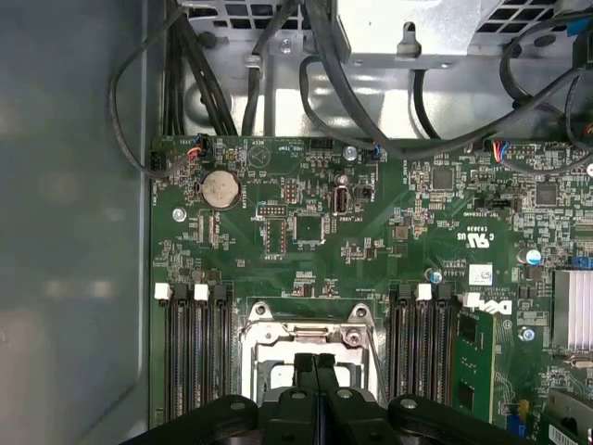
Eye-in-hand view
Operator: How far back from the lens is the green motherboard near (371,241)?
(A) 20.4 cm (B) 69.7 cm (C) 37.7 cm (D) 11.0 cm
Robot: A
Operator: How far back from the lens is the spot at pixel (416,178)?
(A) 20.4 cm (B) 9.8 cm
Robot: A
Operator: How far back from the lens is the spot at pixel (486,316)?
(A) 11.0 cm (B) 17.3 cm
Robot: B
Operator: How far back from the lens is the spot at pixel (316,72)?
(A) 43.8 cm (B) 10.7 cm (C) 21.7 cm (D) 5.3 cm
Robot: C
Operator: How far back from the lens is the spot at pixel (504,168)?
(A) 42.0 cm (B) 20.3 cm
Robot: B
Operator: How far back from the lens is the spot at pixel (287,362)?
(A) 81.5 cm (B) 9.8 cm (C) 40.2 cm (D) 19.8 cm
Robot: D
